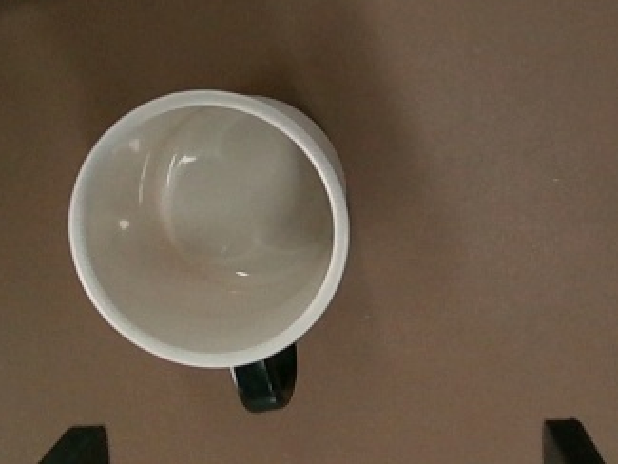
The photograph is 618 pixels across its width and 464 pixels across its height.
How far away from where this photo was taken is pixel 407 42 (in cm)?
31.5

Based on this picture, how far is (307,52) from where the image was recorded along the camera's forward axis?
320mm

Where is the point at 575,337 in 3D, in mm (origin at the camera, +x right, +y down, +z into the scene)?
(123, 49, 335)

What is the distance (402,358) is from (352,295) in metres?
0.038

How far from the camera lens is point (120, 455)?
14.49 inches

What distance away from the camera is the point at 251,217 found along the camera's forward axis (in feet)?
1.103

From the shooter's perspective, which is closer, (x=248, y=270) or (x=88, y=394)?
(x=248, y=270)

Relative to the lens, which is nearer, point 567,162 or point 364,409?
point 567,162

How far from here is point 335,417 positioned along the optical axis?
1.163 ft

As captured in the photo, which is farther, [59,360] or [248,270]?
[59,360]

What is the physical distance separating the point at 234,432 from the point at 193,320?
9.3 centimetres

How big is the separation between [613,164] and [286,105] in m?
0.148

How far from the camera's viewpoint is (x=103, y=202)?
0.916 feet

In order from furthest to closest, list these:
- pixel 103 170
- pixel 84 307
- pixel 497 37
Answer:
pixel 84 307 > pixel 497 37 > pixel 103 170

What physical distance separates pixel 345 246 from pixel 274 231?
8.9cm

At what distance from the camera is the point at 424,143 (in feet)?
1.062

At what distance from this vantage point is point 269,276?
33.6cm

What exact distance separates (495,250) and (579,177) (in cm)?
5.0

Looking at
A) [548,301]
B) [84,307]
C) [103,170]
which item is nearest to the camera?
[103,170]

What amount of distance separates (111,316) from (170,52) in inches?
4.87

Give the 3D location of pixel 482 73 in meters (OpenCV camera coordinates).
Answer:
(0.076, -0.070, 0.315)

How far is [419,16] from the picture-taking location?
312mm

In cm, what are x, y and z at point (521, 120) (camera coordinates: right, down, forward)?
(9.5, -4.9, 31.7)
